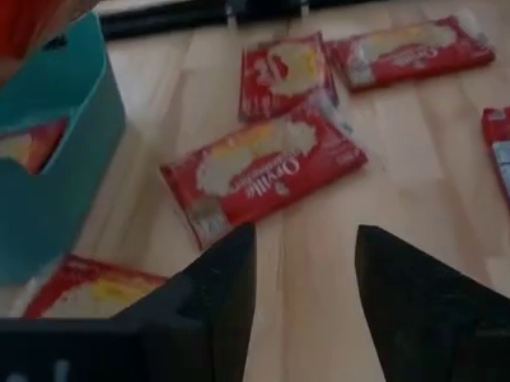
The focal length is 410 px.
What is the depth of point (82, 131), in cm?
36.5
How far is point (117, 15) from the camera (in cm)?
67.4
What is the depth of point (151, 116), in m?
0.478
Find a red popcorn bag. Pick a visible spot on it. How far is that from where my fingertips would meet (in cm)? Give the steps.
Where the fingertips would meet: at (313, 245), depth ~ 11.0 cm
Red popcorn bag: at (251, 173), depth ~ 35.8 cm
Ahead = object depth - fingertip depth = 35.8 - 11.0 = 24.8 cm
Right of the fingertips ~ -3.1 cm
Down from the fingertips ~ -1.9 cm
Distance = sqrt(ahead**2 + right**2 + down**2) = sqrt(24.8**2 + (-3.1)**2 + (-1.9)**2) = 25.1 cm
